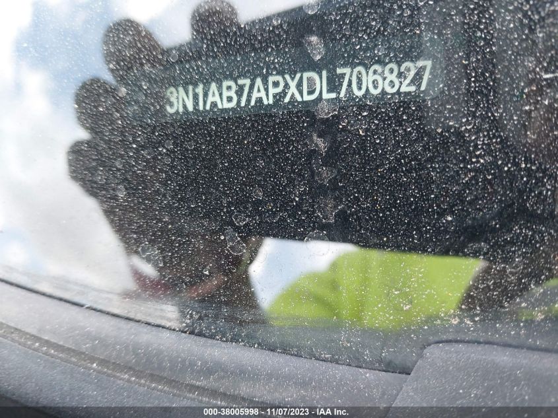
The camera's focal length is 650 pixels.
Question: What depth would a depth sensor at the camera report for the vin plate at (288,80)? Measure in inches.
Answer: 7.1

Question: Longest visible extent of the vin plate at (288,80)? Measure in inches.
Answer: 3.5

